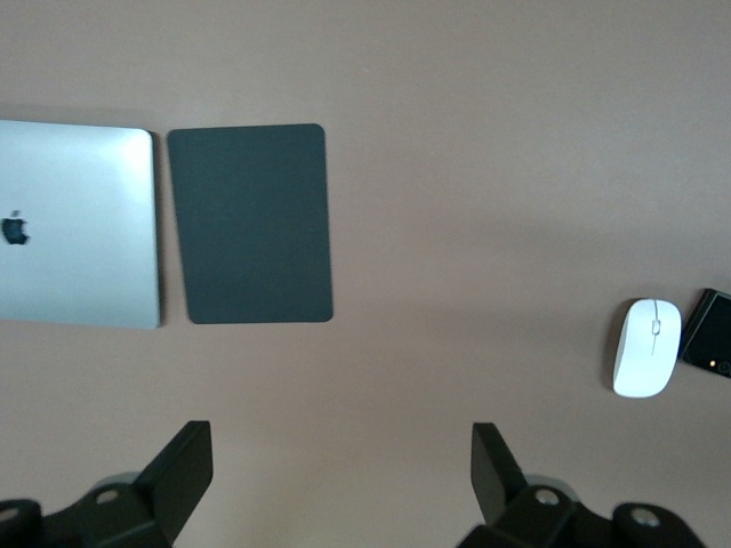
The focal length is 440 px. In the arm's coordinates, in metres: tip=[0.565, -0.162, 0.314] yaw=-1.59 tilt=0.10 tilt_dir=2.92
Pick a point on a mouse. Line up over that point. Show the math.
Mouse: at (651, 330)
Where the gripper would land: (365, 282)
Error right in the image ≈ 0.300 m
Error up in the image ≈ -0.053 m
Image right, in the arm's axes = (cos(yaw), sin(yaw)) = (cos(-1.59), sin(-1.59)) = (-0.019, -1.000)
Image up, in the arm's axes = (-sin(yaw), cos(yaw)) = (1.000, -0.019)
Move = error right × image right + error up × image up = 0.300 × (-0.019, -1.000) + (-0.053) × (1.000, -0.019) = (-0.059, -0.299) m
Goal = tip + move = (0.565, -0.162) + (-0.059, -0.299) = (0.506, -0.461) m
Length of the move = √((-0.059)² + (-0.299)²) = 0.305 m
Lined up to begin with (within 0.02 m)? 0.305 ≥ 0.02, so no
